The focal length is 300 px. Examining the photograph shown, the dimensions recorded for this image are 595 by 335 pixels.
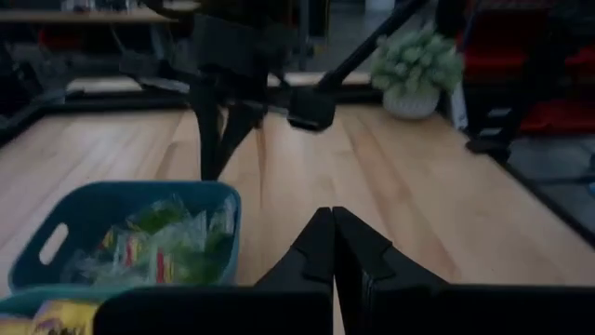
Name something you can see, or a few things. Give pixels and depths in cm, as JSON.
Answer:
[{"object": "teal tray", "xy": [122, 232], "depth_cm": 26.3}]

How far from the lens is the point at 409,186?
380 millimetres

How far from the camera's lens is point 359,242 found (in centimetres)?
7.7

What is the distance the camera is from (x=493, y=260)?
0.288m

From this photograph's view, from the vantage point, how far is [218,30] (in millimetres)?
203

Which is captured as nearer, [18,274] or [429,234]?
[18,274]

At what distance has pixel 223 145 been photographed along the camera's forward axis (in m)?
0.270

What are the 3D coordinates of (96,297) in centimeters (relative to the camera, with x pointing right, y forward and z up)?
(-13.4, 19.6, -8.4)

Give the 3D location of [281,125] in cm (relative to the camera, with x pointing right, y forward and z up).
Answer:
(-3.1, 51.4, 7.7)

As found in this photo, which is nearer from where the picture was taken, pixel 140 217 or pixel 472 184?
pixel 140 217

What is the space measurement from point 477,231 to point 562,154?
224.4 cm

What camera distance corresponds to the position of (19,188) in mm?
369

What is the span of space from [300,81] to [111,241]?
0.495 metres

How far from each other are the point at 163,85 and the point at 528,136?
2.082m

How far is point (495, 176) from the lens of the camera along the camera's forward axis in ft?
1.314

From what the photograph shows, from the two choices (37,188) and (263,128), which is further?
(263,128)

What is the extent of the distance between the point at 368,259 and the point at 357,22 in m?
4.681

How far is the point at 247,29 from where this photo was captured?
205 millimetres
